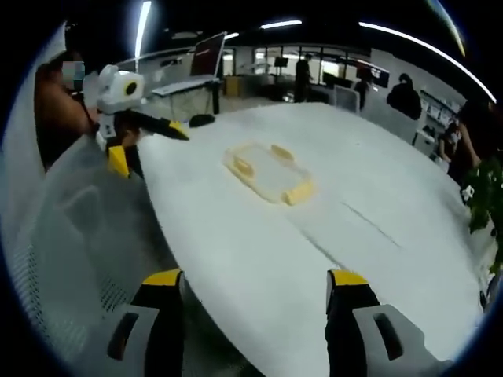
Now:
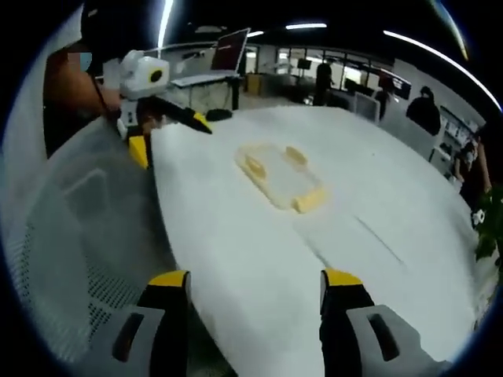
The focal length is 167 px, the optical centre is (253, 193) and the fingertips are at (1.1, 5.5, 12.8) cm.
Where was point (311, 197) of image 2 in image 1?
[299, 189]
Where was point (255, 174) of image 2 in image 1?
[243, 174]
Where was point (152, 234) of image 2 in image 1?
[151, 245]
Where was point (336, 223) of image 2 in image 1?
[328, 212]
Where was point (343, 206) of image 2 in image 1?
[333, 196]
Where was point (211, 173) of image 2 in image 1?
[200, 178]
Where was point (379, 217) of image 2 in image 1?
[369, 203]
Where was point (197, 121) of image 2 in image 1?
[174, 129]
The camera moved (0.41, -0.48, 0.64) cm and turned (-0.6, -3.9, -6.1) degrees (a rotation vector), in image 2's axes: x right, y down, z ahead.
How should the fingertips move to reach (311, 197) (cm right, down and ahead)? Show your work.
Same point in image 1: (299, 189)
Lens distortion: small
With the camera's turn undone = (299, 189) rotated by (0.6, 3.9, 6.1) degrees = (312, 193)
Parallax in y = 193 - 197 = -4 px, too small to triangulate
Depth by eye ≈ 26.3 cm
Right of the camera ≈ 9.4 cm
Down from the camera ≈ 0.6 cm
From the fingertips = (right, down, depth) - fingertips = (9.4, 0.6, 26.3) - (1.1, 5.5, 12.8) = (8.3, -4.9, 13.5) cm
If I closed now, would that point be between the fingertips? no
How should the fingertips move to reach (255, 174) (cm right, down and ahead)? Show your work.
Same point in image 1: (243, 174)
Lens distortion: small
With the camera's turn undone = (243, 174) rotated by (0.6, 3.9, 6.1) degrees = (257, 172)
Parallax in x = 257 - 255 = 2 px, too small to triangulate
Depth by eye ≈ 29.2 cm
Right of the camera ≈ 0.2 cm
Down from the camera ≈ -3.3 cm
From the fingertips = (right, down, depth) - fingertips = (0.2, -3.3, 29.2) - (1.1, 5.5, 12.8) = (-0.9, -8.8, 16.4) cm
If I closed now, would that point be between the fingertips? no
